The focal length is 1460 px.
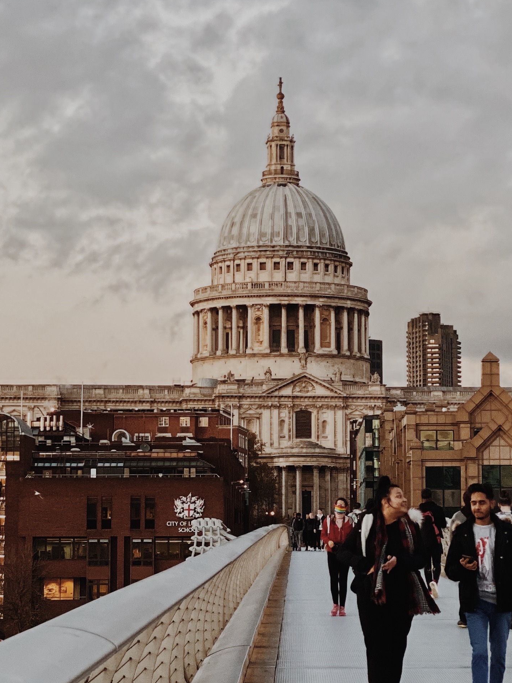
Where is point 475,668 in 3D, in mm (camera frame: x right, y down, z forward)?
(1783, 2656, 11943)

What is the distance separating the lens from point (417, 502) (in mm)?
62147

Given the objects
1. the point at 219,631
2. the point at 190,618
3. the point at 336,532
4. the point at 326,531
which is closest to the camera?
the point at 190,618

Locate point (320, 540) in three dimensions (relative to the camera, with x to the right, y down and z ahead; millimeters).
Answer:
(2878, 8832, 65098)

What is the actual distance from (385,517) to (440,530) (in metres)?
8.79

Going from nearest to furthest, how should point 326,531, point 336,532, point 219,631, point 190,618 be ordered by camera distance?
point 190,618 < point 219,631 < point 336,532 < point 326,531

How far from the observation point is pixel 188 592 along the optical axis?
31.9 feet

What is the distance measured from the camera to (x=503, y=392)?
74822 millimetres

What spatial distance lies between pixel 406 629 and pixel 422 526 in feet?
12.0

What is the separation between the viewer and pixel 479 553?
41.2 ft

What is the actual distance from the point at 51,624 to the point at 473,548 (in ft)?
24.3

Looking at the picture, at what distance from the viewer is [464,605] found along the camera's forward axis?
479 inches

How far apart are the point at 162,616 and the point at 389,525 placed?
382cm

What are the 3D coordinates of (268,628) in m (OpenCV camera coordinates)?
(0.18, 4.13, 21.25)

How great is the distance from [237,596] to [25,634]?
1840 centimetres

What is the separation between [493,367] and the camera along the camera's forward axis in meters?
73.4

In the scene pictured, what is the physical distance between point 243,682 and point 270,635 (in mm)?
5668

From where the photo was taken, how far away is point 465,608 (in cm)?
1210

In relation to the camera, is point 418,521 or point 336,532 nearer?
point 418,521

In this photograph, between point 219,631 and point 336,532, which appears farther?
point 336,532

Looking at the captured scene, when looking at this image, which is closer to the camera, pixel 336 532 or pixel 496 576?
pixel 496 576

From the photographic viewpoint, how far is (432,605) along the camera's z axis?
1157 centimetres

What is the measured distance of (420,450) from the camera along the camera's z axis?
230 ft
